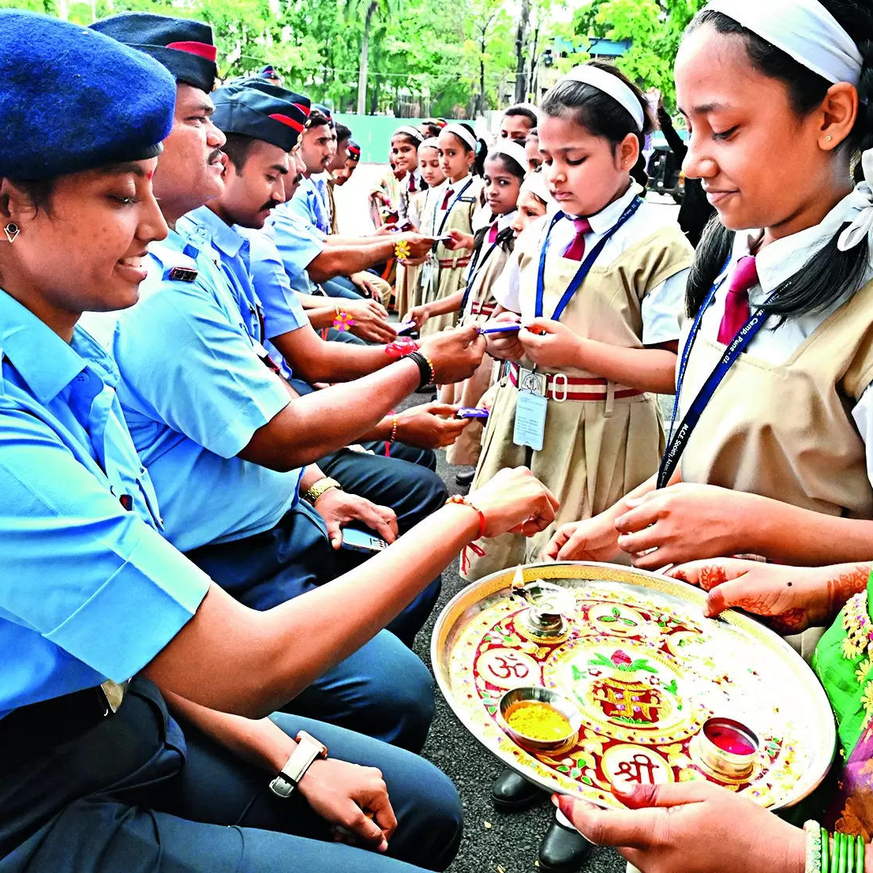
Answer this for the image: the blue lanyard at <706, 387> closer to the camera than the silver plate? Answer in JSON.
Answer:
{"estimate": false}
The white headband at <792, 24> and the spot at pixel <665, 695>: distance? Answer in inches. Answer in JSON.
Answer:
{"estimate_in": 22.4}
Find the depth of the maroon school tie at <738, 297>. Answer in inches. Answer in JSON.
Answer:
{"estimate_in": 37.3}
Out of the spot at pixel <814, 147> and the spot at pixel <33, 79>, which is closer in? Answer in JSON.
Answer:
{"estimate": "spot at pixel <33, 79>"}
